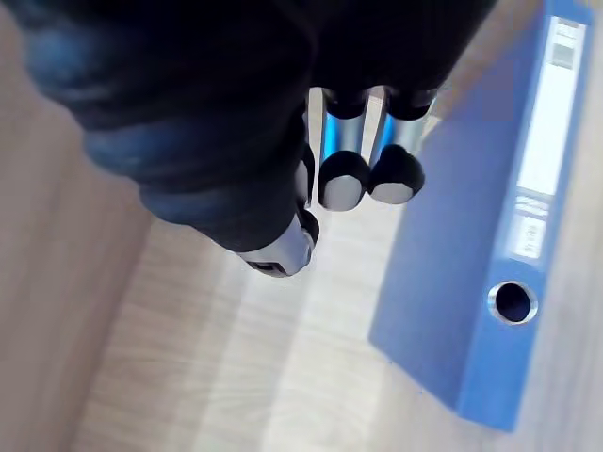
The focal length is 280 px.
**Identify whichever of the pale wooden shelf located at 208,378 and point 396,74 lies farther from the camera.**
That would be the pale wooden shelf located at 208,378.

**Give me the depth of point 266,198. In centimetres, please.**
6.6 cm, roughly.

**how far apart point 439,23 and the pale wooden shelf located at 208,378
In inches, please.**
Somewhere around 15.3 in.

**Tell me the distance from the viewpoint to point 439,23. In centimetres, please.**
Looks like 6.0 cm.

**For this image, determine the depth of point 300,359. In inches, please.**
Somewhere near 14.0 in.

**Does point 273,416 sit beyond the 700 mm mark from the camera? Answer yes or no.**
no

